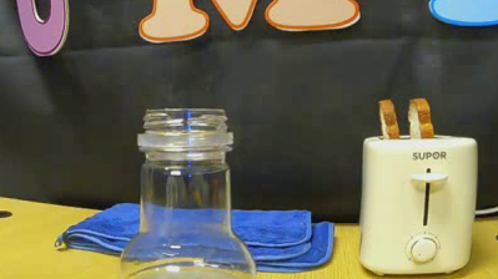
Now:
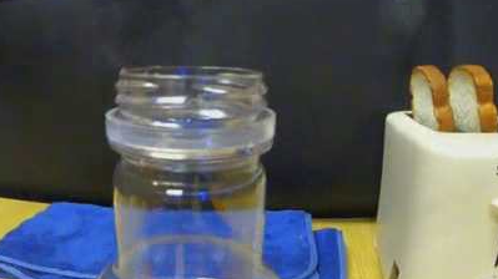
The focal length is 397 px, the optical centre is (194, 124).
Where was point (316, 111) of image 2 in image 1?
[317, 141]
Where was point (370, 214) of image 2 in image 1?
[358, 212]
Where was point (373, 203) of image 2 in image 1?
[359, 203]
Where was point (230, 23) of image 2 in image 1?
[255, 74]
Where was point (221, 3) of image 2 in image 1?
[249, 60]
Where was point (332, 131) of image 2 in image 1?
[328, 152]
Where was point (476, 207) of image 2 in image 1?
[403, 183]
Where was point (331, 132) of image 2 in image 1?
[328, 153]
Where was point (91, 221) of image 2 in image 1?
hidden
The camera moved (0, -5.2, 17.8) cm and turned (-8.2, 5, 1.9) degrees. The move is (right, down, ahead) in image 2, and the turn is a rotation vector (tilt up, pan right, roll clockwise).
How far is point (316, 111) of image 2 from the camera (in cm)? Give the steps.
Same point in image 1: (317, 141)
Lens distortion: too large to triangulate
Estimated depth ≈ 44.1 cm
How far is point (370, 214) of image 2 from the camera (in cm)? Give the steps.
Same point in image 1: (358, 212)
Lens distortion: too large to triangulate
Estimated depth ≈ 46.6 cm
